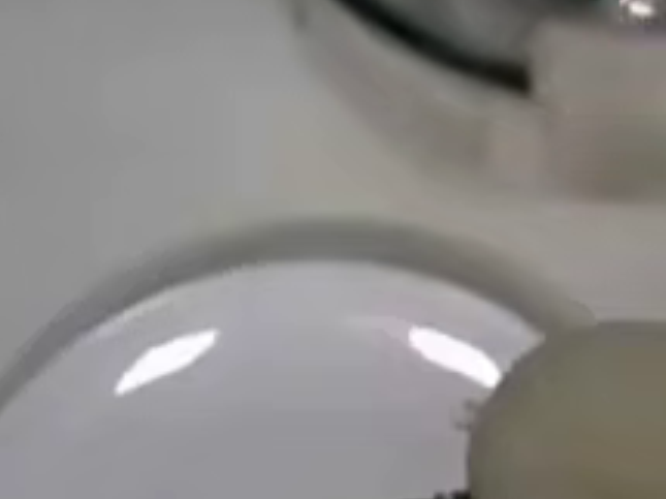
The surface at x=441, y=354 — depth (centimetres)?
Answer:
44.6 centimetres.
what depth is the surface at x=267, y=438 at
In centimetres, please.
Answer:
45.6 centimetres.
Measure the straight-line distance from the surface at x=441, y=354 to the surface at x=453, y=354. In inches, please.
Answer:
0.2 inches.
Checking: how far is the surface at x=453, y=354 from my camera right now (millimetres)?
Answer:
445 millimetres.
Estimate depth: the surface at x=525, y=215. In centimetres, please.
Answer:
47.2 centimetres.
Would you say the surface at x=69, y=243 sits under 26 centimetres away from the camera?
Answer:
No.
